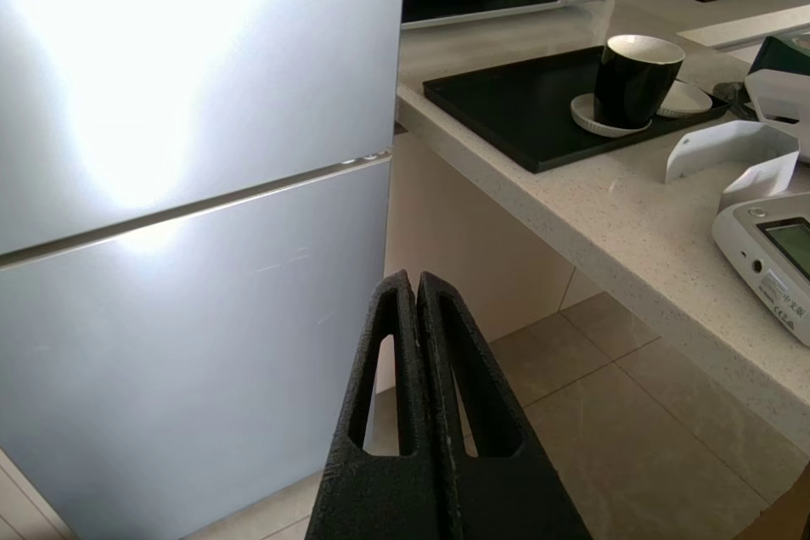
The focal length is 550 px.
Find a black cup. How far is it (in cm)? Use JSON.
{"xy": [643, 58], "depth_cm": 66.5}
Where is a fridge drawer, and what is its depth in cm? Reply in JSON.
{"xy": [160, 342], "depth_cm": 76.2}
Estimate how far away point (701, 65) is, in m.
0.866
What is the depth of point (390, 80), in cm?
68.3
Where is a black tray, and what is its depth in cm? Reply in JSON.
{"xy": [507, 100], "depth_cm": 75.3}
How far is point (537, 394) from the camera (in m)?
1.444
